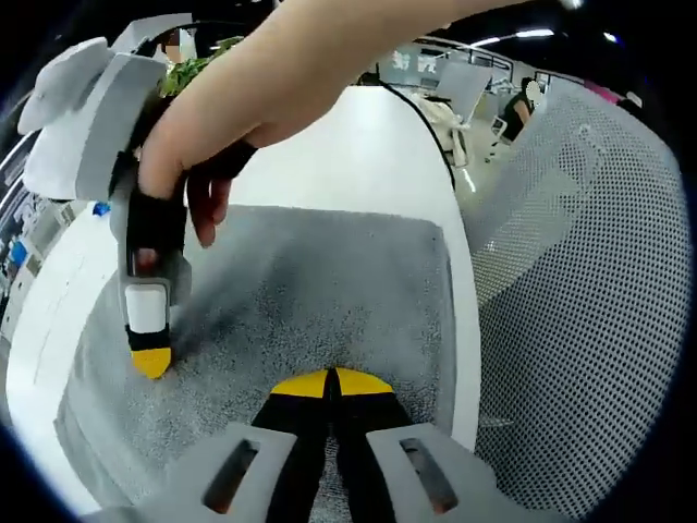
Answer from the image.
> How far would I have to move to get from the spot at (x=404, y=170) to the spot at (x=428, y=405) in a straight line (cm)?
27.0 centimetres.
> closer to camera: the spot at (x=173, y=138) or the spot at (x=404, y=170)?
The spot at (x=173, y=138).
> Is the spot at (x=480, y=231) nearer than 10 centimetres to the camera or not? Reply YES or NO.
NO.
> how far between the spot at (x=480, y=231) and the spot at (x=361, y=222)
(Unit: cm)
11.8 centimetres.
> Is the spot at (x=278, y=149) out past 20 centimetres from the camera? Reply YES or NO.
YES.
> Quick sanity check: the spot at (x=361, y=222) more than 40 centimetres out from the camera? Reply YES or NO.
NO.
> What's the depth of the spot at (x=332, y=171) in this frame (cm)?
28.4 centimetres.
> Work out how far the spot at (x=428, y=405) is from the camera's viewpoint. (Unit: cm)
10.5 centimetres.
